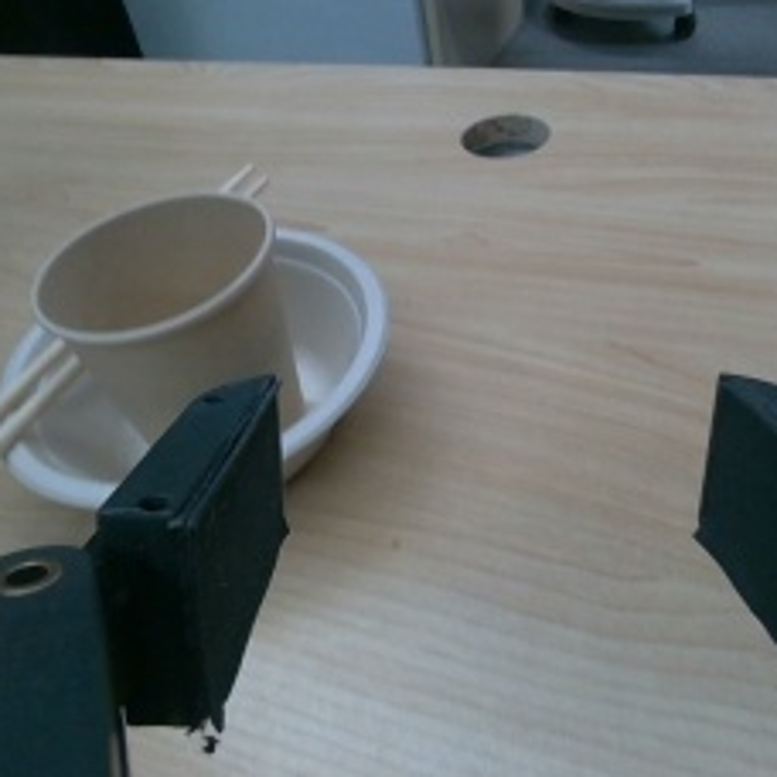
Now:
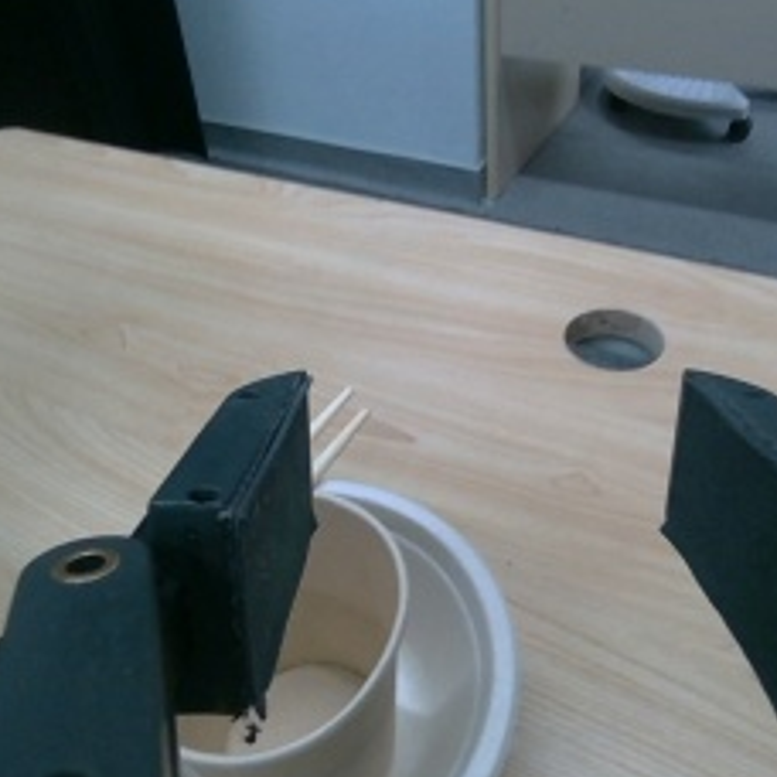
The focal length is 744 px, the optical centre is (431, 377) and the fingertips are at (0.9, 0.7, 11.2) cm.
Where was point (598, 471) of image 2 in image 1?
[486, 229]
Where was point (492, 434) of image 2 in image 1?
[395, 217]
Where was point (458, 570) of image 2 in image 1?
[349, 276]
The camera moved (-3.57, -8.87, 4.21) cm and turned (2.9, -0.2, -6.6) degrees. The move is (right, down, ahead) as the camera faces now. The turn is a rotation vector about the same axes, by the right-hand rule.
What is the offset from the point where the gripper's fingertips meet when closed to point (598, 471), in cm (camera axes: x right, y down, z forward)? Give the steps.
Match in image 1: (486, 229)
Lens distortion: small
With the camera's turn undone = (486, 229) rotated by (-2.9, 0.2, 6.6) degrees = (502, 275)
Parallax in y = 275 - 471 = -196 px
Pixels from centre = 275 - 377 = -102 px
Depth = (focal length × move down - pixels from centre × move ahead) / parallax = (744 × (-8.87) - (-102) × 4.21) / (-196) = (-6599.28 - (-429.42)) / (-196) = -6169.86 / (-196) = 31.5 cm
Right of the camera = (x - centre x) × depth / focal length = (598 - 431) × 31.5 / 744 = 7.1 cm
Down from the camera = (y - centre y) × depth / focal length = (471 - 377) × 31.5 / 744 = 4.0 cm
From the fingertips = (right, down, depth) - fingertips = (7.1, 4.0, 31.5) - (0.9, 0.7, 11.2) = (6.2, 3.3, 20.3) cm
Is that point where the fingertips would close? no
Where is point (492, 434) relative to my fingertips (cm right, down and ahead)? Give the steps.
Match in image 1: (395, 217)
Lens distortion: small
With the camera's turn undone = (395, 217) rotated by (-2.9, 0.2, 6.6) degrees = (414, 253)
Parallax in y = 253 - 434 = -181 px
Pixels from centre = 253 - 377 = -124 px
Depth = (focal length × move down - pixels from centre × move ahead) / parallax = (744 × (-8.87) - (-124) × 4.21) / (-181) = (-6599.28 - (-522.04)) / (-181) = -6077.24 / (-181) = 33.6 cm
Right of the camera = (x - centre x) × depth / focal length = (492 - 431) × 33.6 / 744 = 2.8 cm
Down from the camera = (y - centre y) × depth / focal length = (434 - 377) × 33.6 / 744 = 2.6 cm
From the fingertips = (right, down, depth) - fingertips = (2.8, 2.6, 33.6) - (0.9, 0.7, 11.2) = (1.9, 1.9, 22.4) cm
Is that point where the fingertips would close? no
